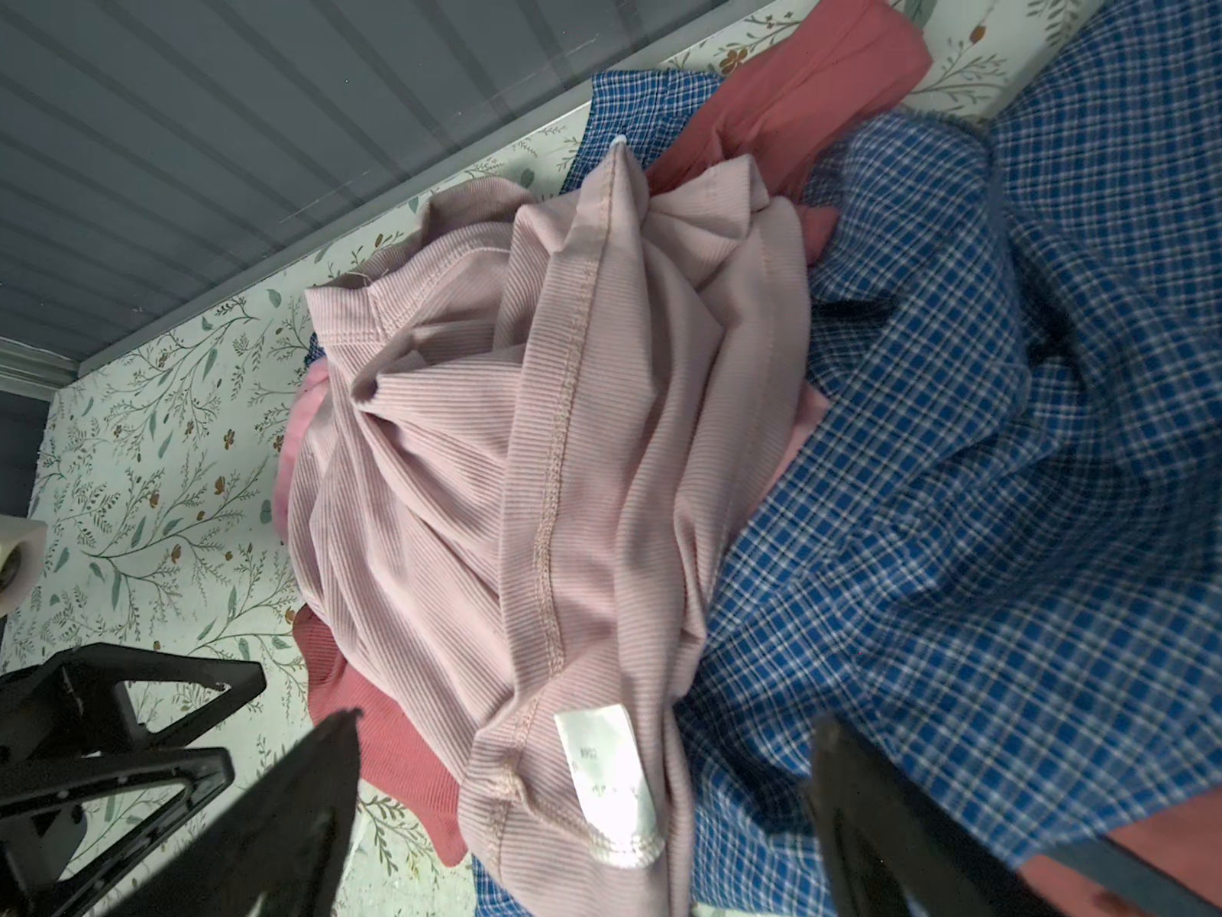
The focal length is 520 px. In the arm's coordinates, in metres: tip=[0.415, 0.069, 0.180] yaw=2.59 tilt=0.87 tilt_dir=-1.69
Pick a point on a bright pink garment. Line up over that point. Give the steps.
Bright pink garment: pixel (1200, 845)
Where the gripper would land: (682, 696)
Offset right in the picture: about 0.118 m
Offset up in the picture: about -0.030 m
Picture right, in the arm's axes = (cos(yaw), sin(yaw)) = (cos(2.59), sin(2.59)) = (-0.852, 0.524)
Picture up, in the arm's axes = (-sin(yaw), cos(yaw)) = (-0.524, -0.852)
Move = offset right * picture right + offset up * picture up = 0.118 * (-0.852, 0.524) + (-0.030) * (-0.524, -0.852) = (-0.085, 0.087) m
Goal = tip + move = (0.415, 0.069) + (-0.085, 0.087) = (0.330, 0.156) m
Length of the move = sqrt((-0.085)^2 + 0.087^2) = 0.122 m
Already lined up (within 0.02 m)? 0.122 >= 0.02, so no
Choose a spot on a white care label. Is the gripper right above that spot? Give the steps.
White care label: pixel (609, 781)
Where the gripper would land: (682, 696)
Offset right in the picture: about -0.018 m
Offset up in the picture: about -0.020 m
Picture right, in the arm's axes = (cos(yaw), sin(yaw)) = (cos(2.59), sin(2.59)) = (-0.852, 0.524)
Picture up, in the arm's axes = (-sin(yaw), cos(yaw)) = (-0.524, -0.852)
Move = offset right * picture right + offset up * picture up = -0.018 * (-0.852, 0.524) + (-0.020) * (-0.524, -0.852) = (0.026, 0.008) m
Goal = tip + move = (0.415, 0.069) + (0.026, 0.008) = (0.441, 0.077) m
Length of the move = sqrt(0.026^2 + 0.008^2) = 0.027 m
Lined up (within 0.02 m)? 0.027 >= 0.02, so no
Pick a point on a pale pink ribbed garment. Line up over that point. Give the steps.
Pale pink ribbed garment: pixel (548, 434)
Where the gripper would land: (682, 696)
Offset right in the picture: about -0.032 m
Offset up in the picture: about 0.073 m
Picture right, in the arm's axes = (cos(yaw), sin(yaw)) = (cos(2.59), sin(2.59)) = (-0.852, 0.524)
Picture up, in the arm's axes = (-sin(yaw), cos(yaw)) = (-0.524, -0.852)
Move = offset right * picture right + offset up * picture up = -0.032 * (-0.852, 0.524) + 0.073 * (-0.524, -0.852) = (-0.011, -0.079) m
Goal = tip + move = (0.415, 0.069) + (-0.011, -0.079) = (0.404, -0.010) m
Length of the move = sqrt((-0.011)^2 + (-0.079)^2) = 0.080 m
Already lined up (within 0.02 m)? 0.080 >= 0.02, so no
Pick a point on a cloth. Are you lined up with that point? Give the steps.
Cloth: pixel (416, 791)
Where the gripper would land: (682, 696)
Offset right in the picture: about -0.123 m
Offset up in the picture: about -0.043 m
Picture right, in the arm's axes = (cos(yaw), sin(yaw)) = (cos(2.59), sin(2.59)) = (-0.852, 0.524)
Picture up, in the arm's axes = (-sin(yaw), cos(yaw)) = (-0.524, -0.852)
Move = offset right * picture right + offset up * picture up = -0.123 * (-0.852, 0.524) + (-0.043) * (-0.524, -0.852) = (0.127, -0.028) m
Goal = tip + move = (0.415, 0.069) + (0.127, -0.028) = (0.542, 0.041) m
Length of the move = sqrt(0.127^2 + (-0.028)^2) = 0.130 m
Lined up (within 0.02 m)? 0.130 >= 0.02, so no
